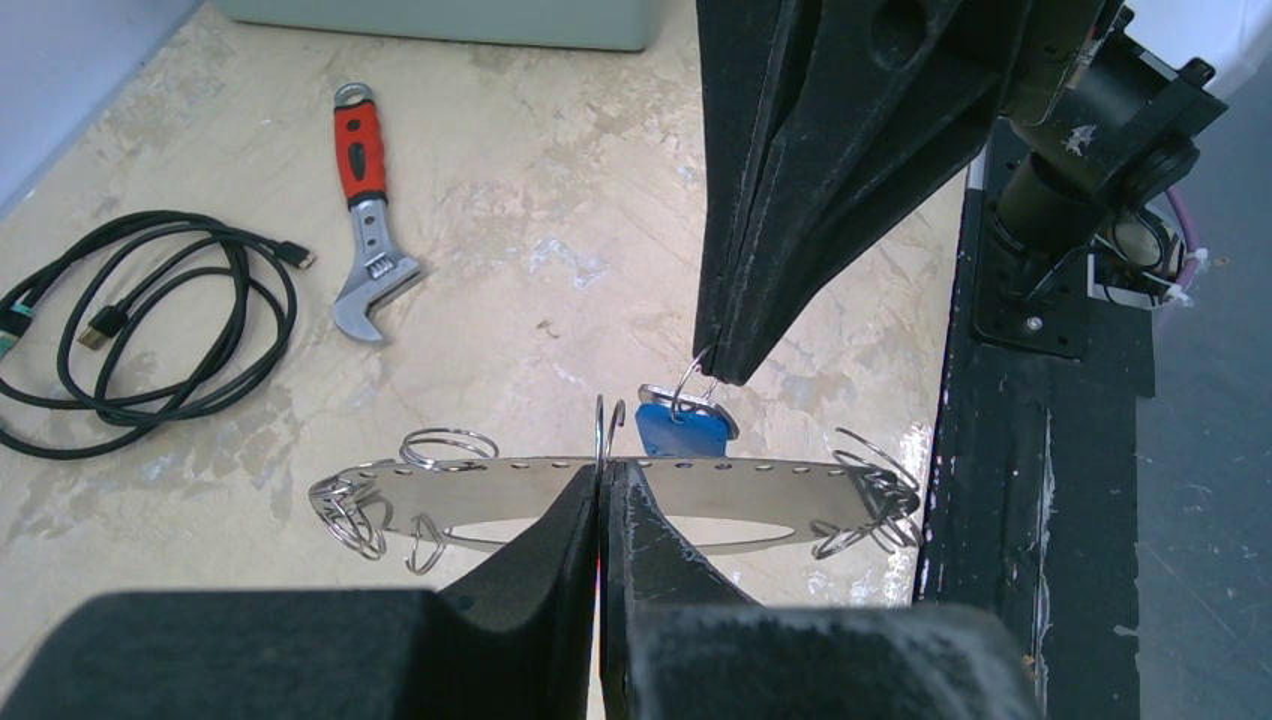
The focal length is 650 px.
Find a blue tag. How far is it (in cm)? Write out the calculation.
Location: (690, 435)
Endpoints: (638, 430), (728, 430)
Apparent size = 728 - 638 = 90 px
Physical size ~ 2.1 cm
Depth = focal length * physical size / apparent size = 650 * 2.1 / 90 = 15.2 cm
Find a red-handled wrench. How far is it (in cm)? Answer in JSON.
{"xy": [386, 270], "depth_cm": 44.9}
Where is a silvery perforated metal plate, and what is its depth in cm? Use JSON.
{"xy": [783, 494], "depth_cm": 16.4}
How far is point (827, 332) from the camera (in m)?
0.432
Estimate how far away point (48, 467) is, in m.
0.405
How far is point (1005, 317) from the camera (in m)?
0.421
